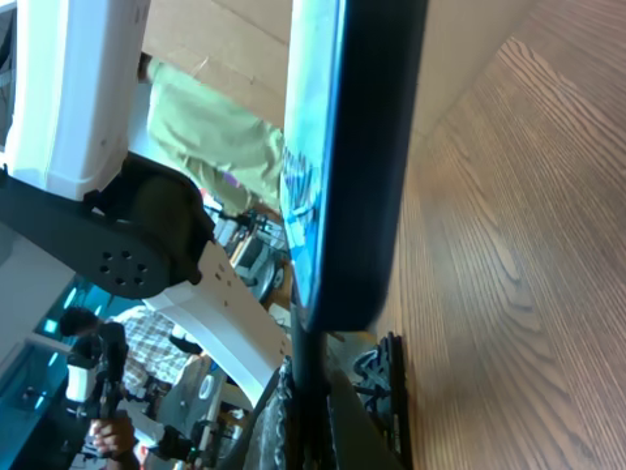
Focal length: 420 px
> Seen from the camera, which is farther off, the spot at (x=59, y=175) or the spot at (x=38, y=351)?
The spot at (x=38, y=351)
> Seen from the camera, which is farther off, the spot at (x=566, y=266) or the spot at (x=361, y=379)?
The spot at (x=361, y=379)
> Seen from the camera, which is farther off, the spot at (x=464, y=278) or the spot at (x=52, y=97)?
The spot at (x=464, y=278)
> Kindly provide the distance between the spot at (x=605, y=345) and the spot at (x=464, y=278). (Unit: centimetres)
20.0 cm
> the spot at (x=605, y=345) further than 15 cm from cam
Yes
